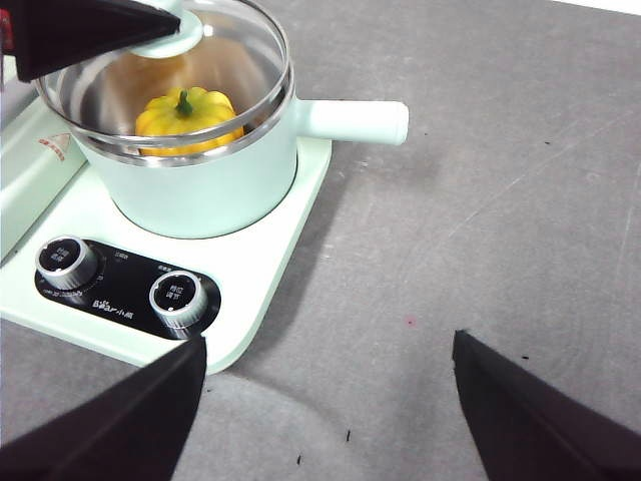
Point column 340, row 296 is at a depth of 14.8 inches.
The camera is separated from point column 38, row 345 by 13.6 inches.
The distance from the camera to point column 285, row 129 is 12.3 inches.
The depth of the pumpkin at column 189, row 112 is 13.3 inches.
